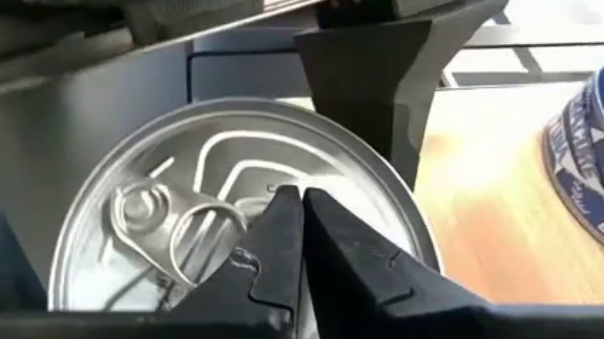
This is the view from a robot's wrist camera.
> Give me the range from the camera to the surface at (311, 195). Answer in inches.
Approximately 4.0 in
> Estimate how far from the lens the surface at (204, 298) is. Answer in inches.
Approximately 2.4 in
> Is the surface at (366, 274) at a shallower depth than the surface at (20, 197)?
Yes
